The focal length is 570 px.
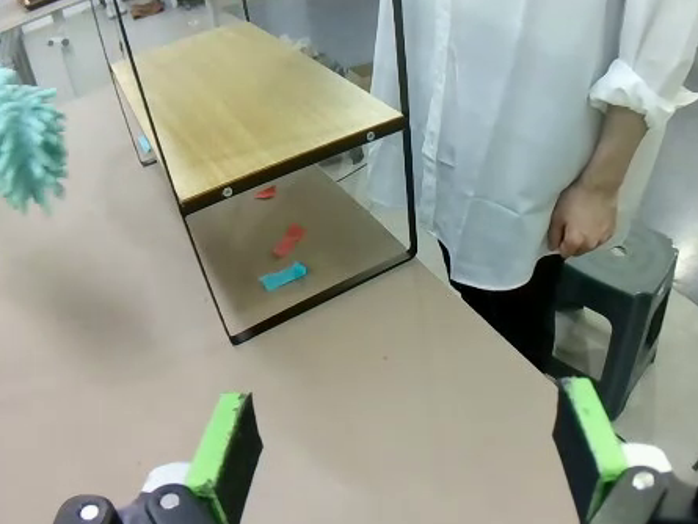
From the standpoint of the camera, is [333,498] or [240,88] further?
[240,88]

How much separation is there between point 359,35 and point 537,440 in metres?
3.550

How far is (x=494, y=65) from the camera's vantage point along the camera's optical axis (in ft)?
1.926

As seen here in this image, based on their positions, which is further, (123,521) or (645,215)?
(645,215)

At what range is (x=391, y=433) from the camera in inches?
16.80

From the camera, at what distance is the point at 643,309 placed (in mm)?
1102

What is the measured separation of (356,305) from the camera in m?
0.534

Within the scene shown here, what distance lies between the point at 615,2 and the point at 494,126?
0.657ft

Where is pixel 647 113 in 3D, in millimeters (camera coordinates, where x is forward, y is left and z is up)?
(526, -314, 155)

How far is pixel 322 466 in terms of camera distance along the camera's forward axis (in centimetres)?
41.1

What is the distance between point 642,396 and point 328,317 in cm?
112.3

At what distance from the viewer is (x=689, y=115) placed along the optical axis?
7.674ft

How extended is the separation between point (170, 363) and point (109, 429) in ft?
0.283

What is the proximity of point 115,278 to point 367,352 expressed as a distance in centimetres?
30.8

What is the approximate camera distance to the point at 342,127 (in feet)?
1.526

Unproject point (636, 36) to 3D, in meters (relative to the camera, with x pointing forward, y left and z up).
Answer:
(0.492, -0.291, 0.228)

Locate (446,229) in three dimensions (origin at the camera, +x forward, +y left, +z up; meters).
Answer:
(0.763, -0.132, 0.044)

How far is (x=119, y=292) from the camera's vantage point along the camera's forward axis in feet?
1.923

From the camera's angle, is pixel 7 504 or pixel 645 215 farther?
pixel 645 215

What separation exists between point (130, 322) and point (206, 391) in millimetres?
131

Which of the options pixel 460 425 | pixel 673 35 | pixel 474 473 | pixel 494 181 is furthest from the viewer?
pixel 494 181

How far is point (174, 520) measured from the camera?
89 mm

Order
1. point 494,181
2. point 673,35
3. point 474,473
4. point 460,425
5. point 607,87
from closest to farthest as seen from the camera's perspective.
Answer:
1. point 474,473
2. point 460,425
3. point 673,35
4. point 607,87
5. point 494,181
